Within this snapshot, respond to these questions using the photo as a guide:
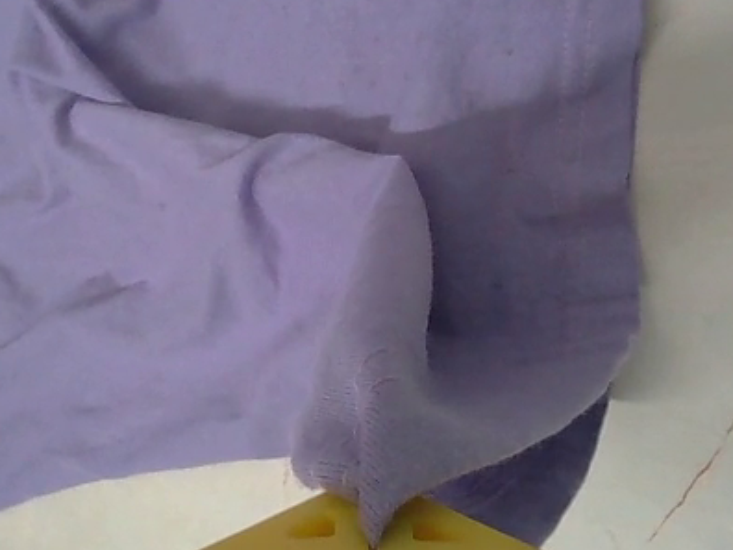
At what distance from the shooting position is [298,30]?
0.865 ft

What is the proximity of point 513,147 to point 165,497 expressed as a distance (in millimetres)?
187

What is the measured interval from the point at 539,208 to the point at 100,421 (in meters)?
0.194

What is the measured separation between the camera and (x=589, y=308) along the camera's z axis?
0.700 feet

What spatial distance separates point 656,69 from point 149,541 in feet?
0.818

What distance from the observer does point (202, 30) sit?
0.932 feet

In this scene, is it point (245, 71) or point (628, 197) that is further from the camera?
point (245, 71)

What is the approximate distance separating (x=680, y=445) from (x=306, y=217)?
133mm

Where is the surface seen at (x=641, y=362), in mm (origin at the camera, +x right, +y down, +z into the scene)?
(79, 25, 208)

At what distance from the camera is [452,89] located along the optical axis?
0.234 meters

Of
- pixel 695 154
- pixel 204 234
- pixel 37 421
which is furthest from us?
pixel 37 421

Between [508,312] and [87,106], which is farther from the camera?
[87,106]

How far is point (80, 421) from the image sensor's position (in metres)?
0.300

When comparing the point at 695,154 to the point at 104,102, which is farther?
the point at 104,102

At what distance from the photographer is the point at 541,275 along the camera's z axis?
221mm

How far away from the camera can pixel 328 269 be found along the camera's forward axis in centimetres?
24.0

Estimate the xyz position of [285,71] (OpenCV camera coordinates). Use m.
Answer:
(-0.029, -0.074, 0.265)

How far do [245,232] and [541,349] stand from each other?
108 millimetres

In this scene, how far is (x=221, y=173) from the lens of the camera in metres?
0.255

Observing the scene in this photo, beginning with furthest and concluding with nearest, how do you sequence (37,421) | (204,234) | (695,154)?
(37,421) > (204,234) > (695,154)

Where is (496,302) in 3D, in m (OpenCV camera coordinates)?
(0.040, 0.009, 0.226)

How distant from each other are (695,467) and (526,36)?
0.136 m

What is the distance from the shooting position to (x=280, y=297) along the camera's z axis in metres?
0.252
